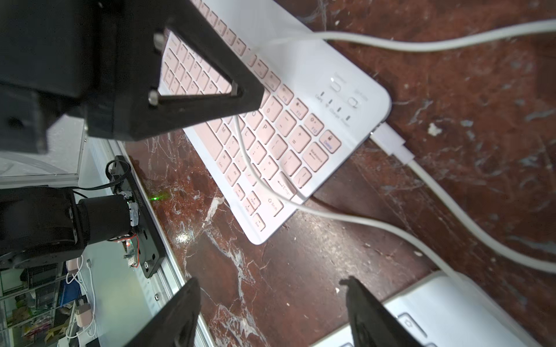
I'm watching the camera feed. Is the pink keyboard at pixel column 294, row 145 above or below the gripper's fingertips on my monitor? Above.
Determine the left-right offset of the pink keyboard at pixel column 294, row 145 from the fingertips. Right by 1.6 centimeters.
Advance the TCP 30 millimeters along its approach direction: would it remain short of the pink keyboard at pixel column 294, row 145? Yes.
